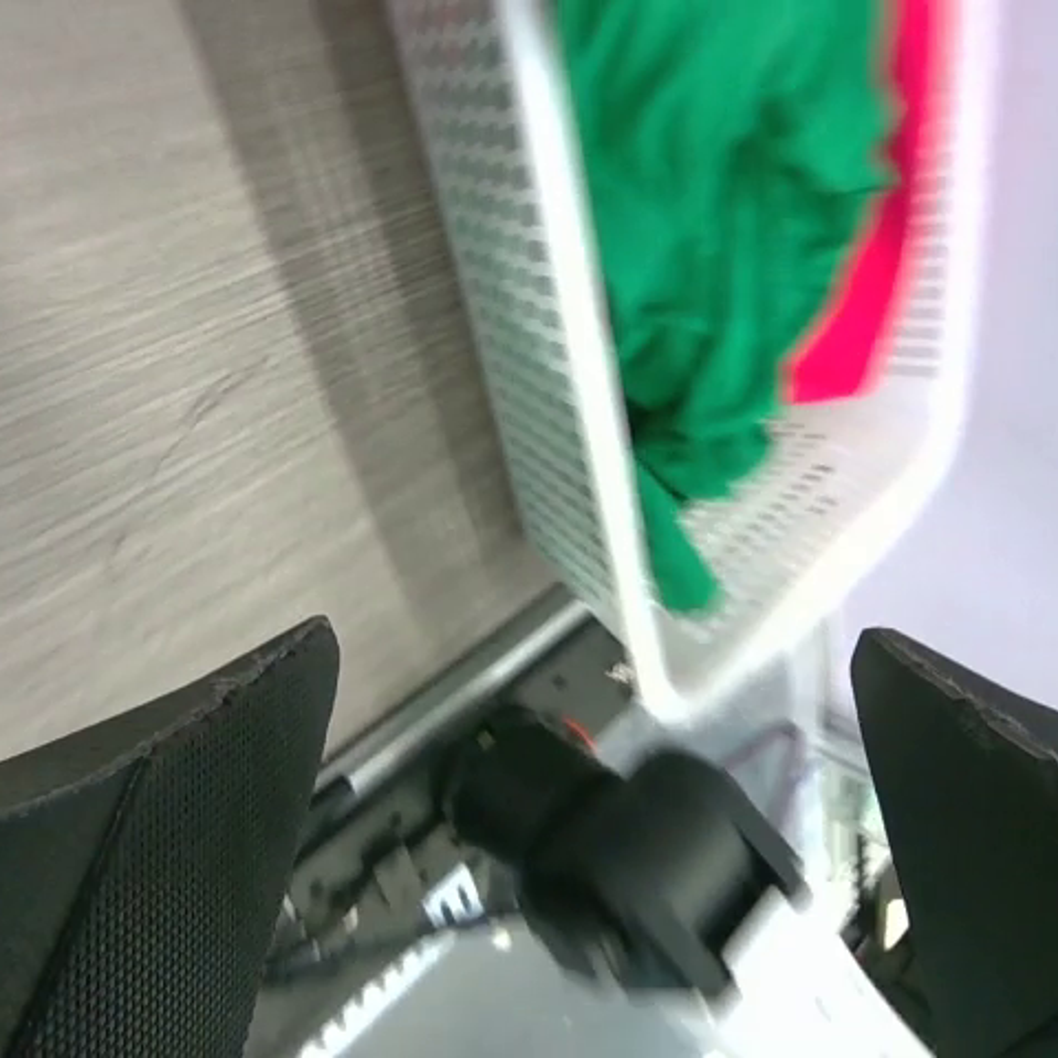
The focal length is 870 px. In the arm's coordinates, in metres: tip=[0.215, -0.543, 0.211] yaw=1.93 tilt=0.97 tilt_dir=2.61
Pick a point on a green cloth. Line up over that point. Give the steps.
Green cloth: at (735, 120)
Going straight down, the gripper lands at: (144, 460)
Error right in the picture ≈ 0.177 m
Error up in the picture ≈ 0.104 m
Picture right, in the arm's axes = (cos(yaw), sin(yaw)) = (cos(1.93), sin(1.93)) = (-0.352, 0.936)
Picture up, in the arm's axes = (-sin(yaw), cos(yaw)) = (-0.936, -0.352)
Move = error right * picture right + error up * picture up = 0.177 * (-0.352, 0.936) + 0.104 * (-0.936, -0.352) = (-0.160, 0.129) m
New position = tip + move = (0.215, -0.543) + (-0.160, 0.129) = (0.055, -0.414) m
Length of the move = sqrt((-0.160)^2 + 0.129^2) = 0.206 m
Already lined up (within 0.02 m)? 0.206 >= 0.02, so no
